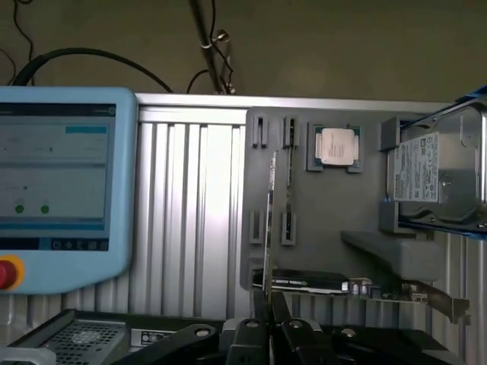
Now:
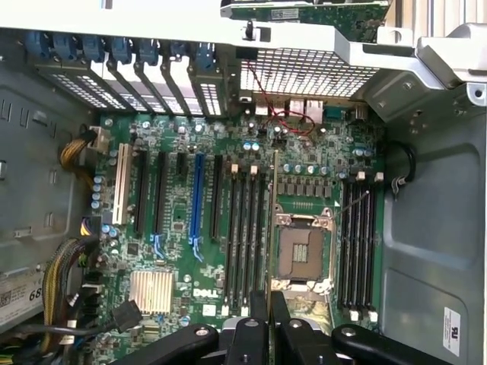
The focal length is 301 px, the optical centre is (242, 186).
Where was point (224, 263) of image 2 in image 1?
out of view
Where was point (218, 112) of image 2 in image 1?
out of view
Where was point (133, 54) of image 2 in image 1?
out of view
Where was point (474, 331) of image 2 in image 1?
out of view
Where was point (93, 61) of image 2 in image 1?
out of view
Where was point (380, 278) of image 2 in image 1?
out of view
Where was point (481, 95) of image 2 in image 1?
out of view
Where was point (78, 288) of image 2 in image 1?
out of view
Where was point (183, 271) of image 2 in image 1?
out of view
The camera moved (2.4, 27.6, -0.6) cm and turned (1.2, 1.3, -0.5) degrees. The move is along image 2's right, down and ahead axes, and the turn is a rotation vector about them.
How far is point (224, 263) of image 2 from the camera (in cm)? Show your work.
In image 1: out of view, so can't triangulate
Depth ≈ 32.8 cm
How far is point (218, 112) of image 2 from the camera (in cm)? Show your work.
In image 1: out of view, so can't triangulate
Depth ≈ 31.7 cm
